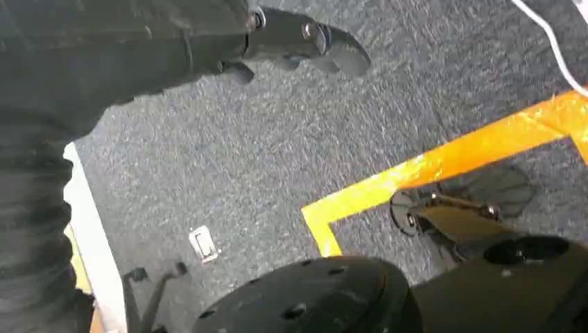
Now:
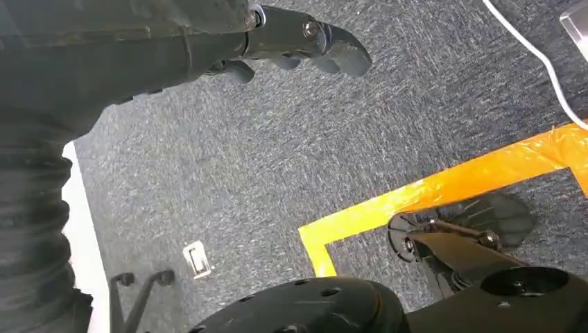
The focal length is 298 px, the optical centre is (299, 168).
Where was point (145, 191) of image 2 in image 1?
[147, 180]
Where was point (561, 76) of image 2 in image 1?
[562, 42]
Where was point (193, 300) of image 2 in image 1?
[203, 283]
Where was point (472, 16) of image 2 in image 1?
out of view
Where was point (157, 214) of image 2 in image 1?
[160, 202]
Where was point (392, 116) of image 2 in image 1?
[390, 92]
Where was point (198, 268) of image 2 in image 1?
[205, 252]
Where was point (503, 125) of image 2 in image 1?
[502, 95]
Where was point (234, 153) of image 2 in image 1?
[233, 137]
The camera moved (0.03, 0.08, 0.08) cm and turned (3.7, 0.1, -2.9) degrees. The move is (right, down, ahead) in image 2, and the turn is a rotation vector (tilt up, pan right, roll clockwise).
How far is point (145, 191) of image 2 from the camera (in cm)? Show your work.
Same point in image 1: (147, 180)
Lens distortion: small
With the camera's turn undone = (147, 180) rotated by (-3.7, -0.1, 2.9) degrees = (145, 192)
Shift in y = 192 - 191 = 1 px, too small to triangulate
Estimated depth ~ 89.0 cm
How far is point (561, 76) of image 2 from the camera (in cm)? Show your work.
Same point in image 1: (562, 42)
Lens distortion: small
With the camera's turn undone = (562, 42) rotated by (-3.7, -0.1, 2.9) degrees = (560, 77)
Shift in x = 560 - 561 = -1 px, too small to triangulate
Estimated depth ~ 34.1 cm
